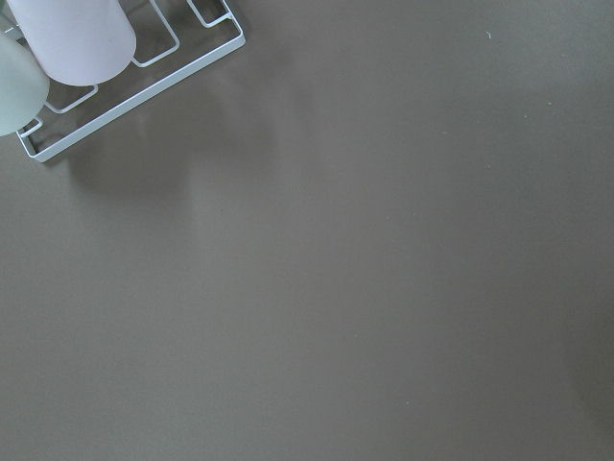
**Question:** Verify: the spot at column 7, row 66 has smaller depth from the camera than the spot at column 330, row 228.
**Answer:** Yes.

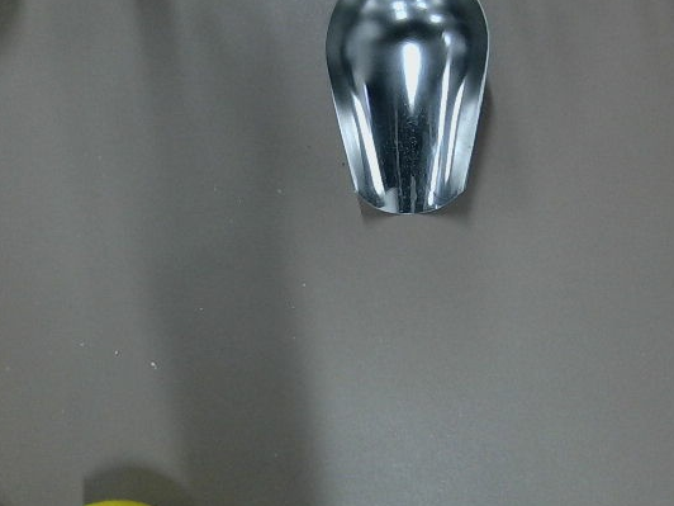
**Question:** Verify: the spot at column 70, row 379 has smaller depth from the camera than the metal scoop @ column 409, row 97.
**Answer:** No.

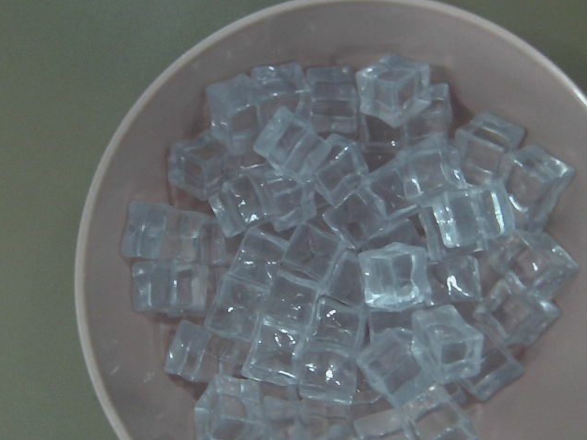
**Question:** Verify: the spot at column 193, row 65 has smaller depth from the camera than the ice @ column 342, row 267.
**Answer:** Yes.

